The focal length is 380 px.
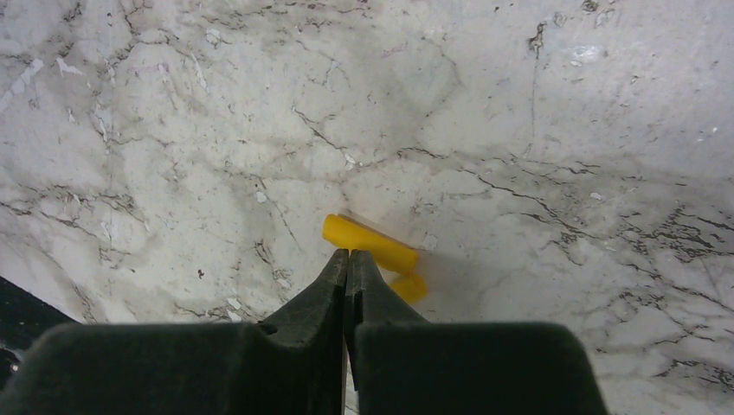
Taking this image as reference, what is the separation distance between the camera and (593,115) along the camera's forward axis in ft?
0.41

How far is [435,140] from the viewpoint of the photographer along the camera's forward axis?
0.14 m

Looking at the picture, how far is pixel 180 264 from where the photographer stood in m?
0.21

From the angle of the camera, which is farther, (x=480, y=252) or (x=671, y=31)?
(x=480, y=252)

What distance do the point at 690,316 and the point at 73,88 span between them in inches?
11.87

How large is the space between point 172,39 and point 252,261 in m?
0.11

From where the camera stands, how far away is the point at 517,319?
0.510ft

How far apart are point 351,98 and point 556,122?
0.08 meters

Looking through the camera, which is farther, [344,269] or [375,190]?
[375,190]

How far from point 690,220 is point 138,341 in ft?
0.52

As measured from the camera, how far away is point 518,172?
0.14 meters

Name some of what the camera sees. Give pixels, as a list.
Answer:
- yellow-orange pen cap (370, 245)

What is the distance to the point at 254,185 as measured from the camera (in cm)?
17.9

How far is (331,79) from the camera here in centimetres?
15.2

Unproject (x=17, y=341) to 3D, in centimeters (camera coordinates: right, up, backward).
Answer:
(-28.0, -10.4, -29.6)

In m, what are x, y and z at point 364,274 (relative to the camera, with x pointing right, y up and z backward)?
(-0.001, -0.019, -0.111)

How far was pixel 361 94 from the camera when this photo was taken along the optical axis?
150 mm
